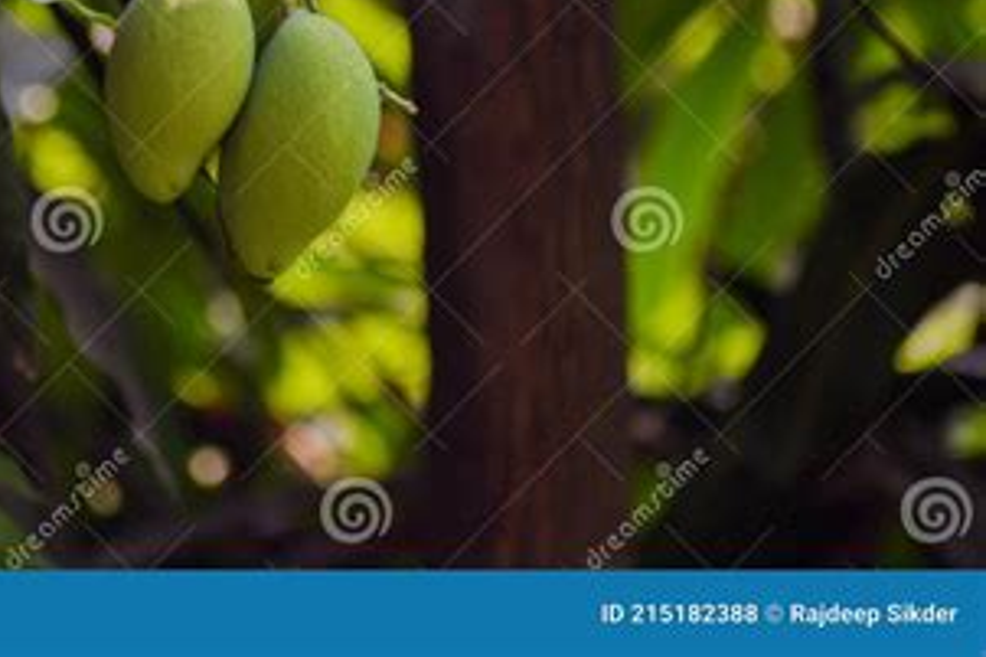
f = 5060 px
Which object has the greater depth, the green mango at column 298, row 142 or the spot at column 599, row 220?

The spot at column 599, row 220.

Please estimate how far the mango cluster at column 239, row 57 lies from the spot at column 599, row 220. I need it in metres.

Around 1.102 m.

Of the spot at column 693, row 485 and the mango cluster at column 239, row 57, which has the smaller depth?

The mango cluster at column 239, row 57.

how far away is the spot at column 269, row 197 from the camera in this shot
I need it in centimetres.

Around 179.3 cm.

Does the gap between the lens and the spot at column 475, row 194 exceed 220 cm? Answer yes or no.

Yes.

